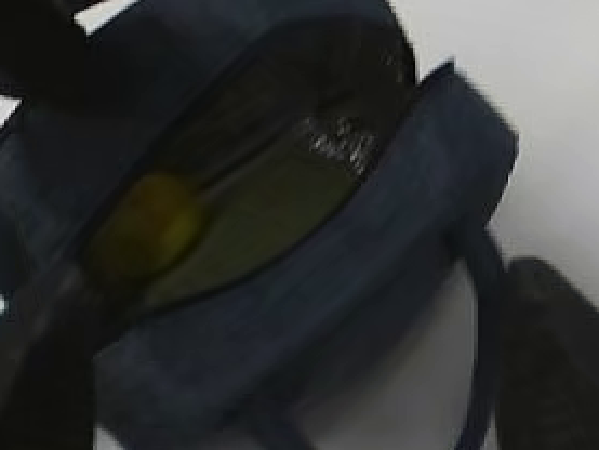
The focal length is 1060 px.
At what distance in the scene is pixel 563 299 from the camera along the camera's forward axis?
10.8 cm

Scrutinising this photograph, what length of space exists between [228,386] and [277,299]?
0.115 ft

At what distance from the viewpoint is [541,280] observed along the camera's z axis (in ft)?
0.362

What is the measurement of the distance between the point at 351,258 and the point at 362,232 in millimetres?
11

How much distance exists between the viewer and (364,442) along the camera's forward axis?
0.510 m

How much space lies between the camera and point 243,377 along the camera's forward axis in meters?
0.387

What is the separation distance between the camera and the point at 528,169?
58.1 cm

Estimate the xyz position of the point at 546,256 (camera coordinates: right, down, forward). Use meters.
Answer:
(0.125, 0.016, 0.546)

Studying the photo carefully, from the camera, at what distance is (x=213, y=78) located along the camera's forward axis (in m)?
0.413

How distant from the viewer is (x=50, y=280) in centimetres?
11.2

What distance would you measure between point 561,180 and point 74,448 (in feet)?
1.600

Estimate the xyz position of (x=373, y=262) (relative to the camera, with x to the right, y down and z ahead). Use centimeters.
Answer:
(2.7, 1.4, 39.5)

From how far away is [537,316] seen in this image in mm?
104

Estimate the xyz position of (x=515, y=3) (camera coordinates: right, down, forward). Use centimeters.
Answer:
(13.7, -14.0, 66.3)

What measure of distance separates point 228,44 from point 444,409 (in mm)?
204

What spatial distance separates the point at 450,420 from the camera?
500 mm
